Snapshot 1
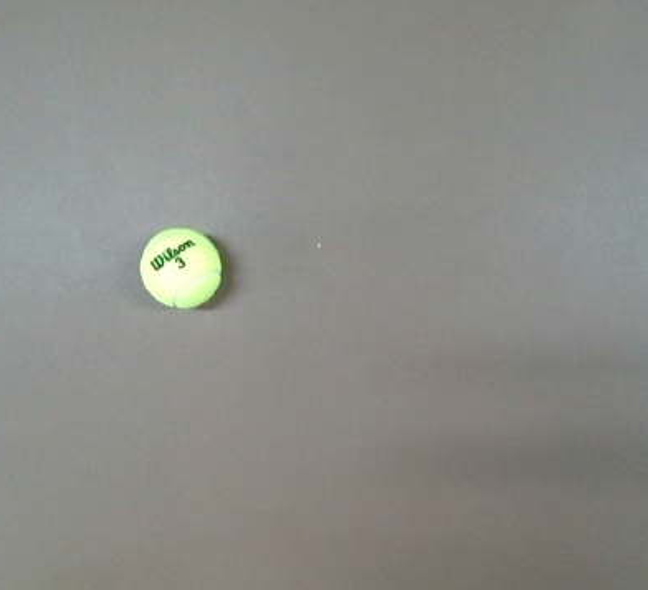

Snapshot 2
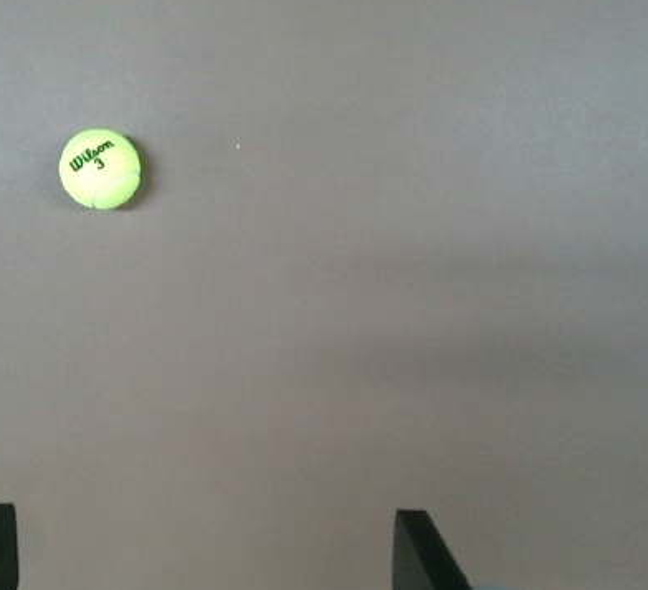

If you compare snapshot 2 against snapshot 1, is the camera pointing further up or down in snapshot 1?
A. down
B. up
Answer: B
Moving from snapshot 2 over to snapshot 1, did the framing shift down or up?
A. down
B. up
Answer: B
